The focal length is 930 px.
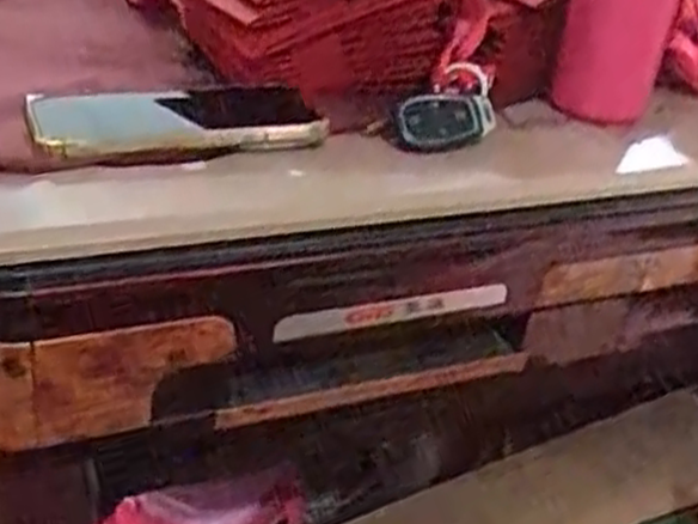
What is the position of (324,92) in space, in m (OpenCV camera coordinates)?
(-0.017, -0.116, 0.641)

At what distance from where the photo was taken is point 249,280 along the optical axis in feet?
1.538

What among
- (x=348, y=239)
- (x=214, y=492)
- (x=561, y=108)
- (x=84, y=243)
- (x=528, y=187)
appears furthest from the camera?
(x=214, y=492)

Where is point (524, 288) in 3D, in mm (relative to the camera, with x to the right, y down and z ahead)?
(103, 16, 556)

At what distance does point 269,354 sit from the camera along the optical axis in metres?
0.503

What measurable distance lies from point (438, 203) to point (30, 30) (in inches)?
17.28

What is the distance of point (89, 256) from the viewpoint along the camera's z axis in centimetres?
43.5

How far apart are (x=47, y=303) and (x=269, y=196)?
0.424ft

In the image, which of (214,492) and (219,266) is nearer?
(219,266)

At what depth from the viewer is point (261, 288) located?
0.474 m

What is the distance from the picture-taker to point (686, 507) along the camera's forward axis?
688mm

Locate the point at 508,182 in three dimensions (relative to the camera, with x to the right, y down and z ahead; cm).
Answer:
(9.2, -4.6, 54.4)

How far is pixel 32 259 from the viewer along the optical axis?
43.1 centimetres

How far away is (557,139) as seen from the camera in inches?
23.40

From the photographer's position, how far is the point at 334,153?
534mm

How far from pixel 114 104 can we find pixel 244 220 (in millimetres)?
133

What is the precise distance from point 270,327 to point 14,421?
5.53 inches

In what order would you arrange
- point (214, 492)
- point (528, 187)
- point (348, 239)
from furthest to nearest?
point (214, 492) → point (528, 187) → point (348, 239)

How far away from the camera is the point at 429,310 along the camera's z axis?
0.533m

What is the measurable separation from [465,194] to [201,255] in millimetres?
161

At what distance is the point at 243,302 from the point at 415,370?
0.442 ft

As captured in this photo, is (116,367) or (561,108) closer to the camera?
(116,367)

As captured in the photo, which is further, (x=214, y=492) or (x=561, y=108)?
(x=214, y=492)
